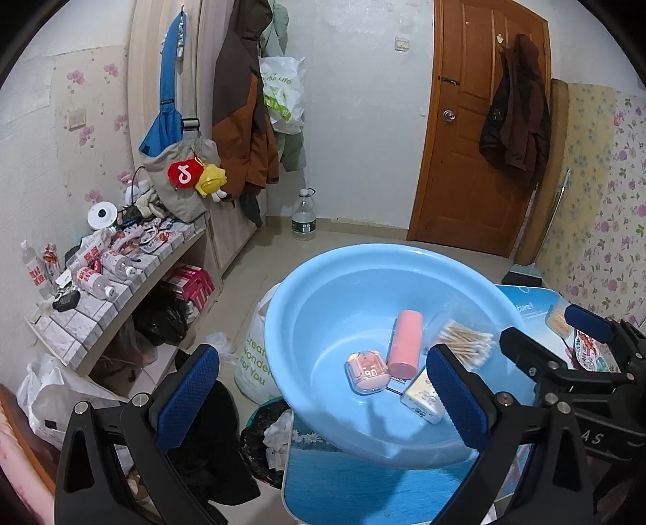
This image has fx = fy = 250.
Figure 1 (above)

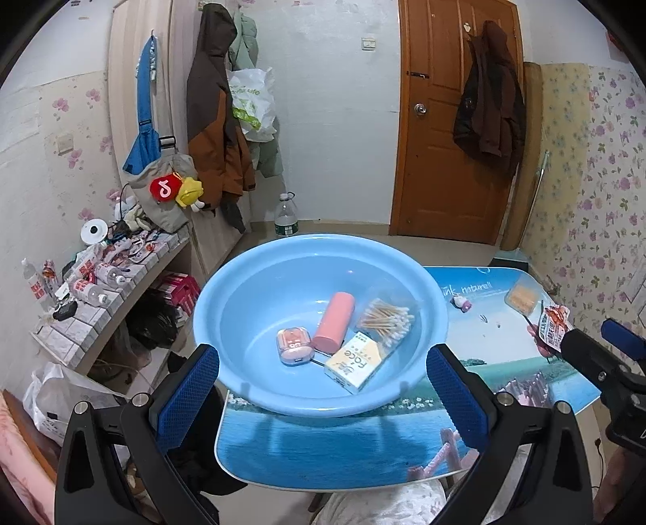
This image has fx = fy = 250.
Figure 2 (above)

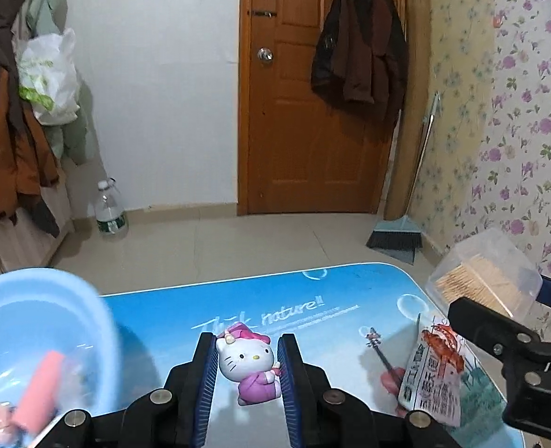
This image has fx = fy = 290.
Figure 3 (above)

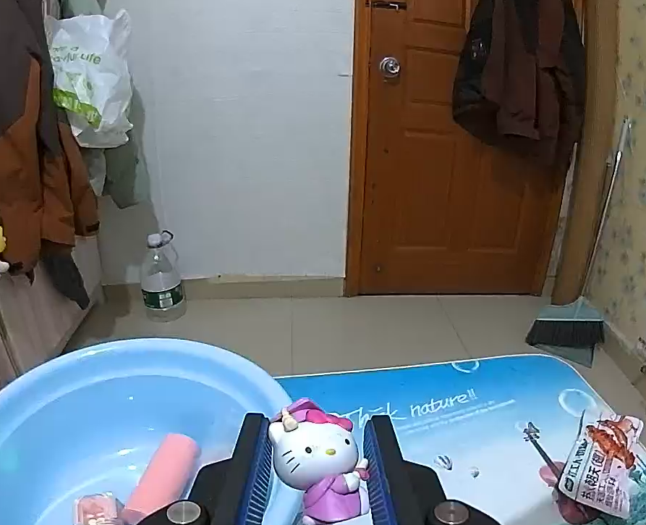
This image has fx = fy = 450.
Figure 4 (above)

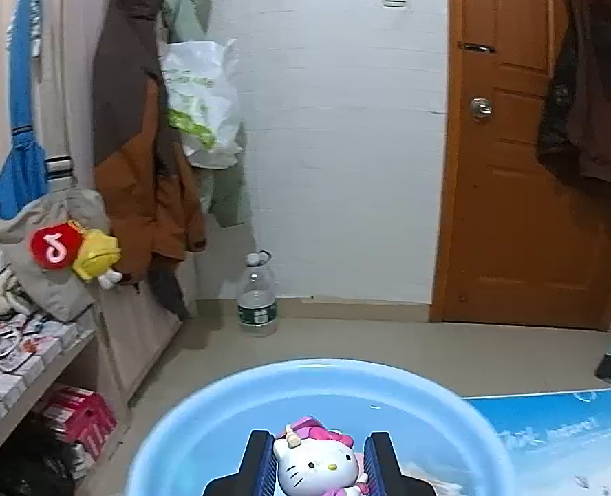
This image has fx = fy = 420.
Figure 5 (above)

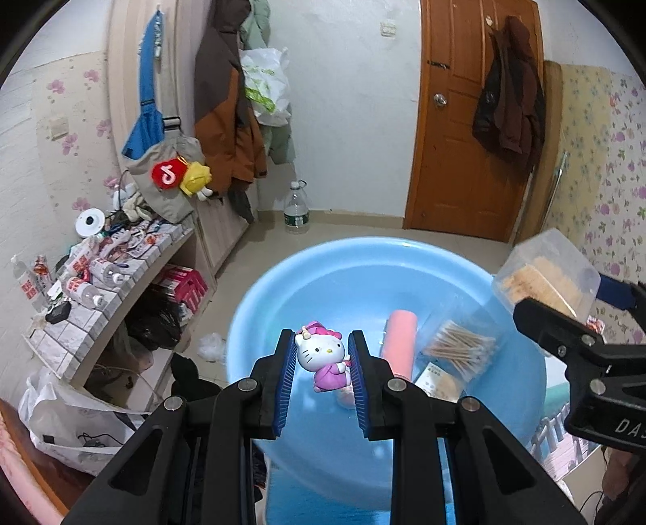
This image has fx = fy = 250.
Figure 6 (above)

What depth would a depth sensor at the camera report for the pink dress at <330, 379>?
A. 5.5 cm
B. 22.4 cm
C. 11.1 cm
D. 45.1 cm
C. 11.1 cm
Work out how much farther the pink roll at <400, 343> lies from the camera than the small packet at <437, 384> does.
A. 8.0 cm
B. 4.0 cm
B. 4.0 cm
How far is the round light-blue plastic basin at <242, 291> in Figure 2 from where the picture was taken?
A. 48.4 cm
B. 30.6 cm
B. 30.6 cm
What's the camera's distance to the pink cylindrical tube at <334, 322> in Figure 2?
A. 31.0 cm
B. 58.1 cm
A. 31.0 cm
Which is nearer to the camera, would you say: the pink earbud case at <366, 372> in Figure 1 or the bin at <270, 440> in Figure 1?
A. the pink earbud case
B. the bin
A. the pink earbud case
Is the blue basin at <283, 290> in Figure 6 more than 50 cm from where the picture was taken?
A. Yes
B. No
B. No
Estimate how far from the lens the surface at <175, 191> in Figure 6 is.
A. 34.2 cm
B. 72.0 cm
B. 72.0 cm
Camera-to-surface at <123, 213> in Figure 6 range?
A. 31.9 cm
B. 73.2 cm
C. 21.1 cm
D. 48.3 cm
B. 73.2 cm
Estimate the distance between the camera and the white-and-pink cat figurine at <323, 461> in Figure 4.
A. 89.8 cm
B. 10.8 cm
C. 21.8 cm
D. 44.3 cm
B. 10.8 cm
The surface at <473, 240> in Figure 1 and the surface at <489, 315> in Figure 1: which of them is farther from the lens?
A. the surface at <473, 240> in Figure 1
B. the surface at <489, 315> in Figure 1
A. the surface at <473, 240> in Figure 1
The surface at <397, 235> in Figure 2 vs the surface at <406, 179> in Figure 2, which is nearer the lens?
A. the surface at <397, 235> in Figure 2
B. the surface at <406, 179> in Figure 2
B. the surface at <406, 179> in Figure 2
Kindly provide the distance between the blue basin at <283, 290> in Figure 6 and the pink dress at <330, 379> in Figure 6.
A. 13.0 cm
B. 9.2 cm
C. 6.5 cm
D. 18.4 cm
A. 13.0 cm
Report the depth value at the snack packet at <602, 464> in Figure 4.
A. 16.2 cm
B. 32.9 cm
B. 32.9 cm
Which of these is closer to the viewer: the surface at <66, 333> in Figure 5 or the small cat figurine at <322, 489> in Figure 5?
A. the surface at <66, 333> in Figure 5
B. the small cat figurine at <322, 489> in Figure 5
B. the small cat figurine at <322, 489> in Figure 5
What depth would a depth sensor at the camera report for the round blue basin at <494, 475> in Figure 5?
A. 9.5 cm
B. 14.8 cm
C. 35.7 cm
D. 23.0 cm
D. 23.0 cm
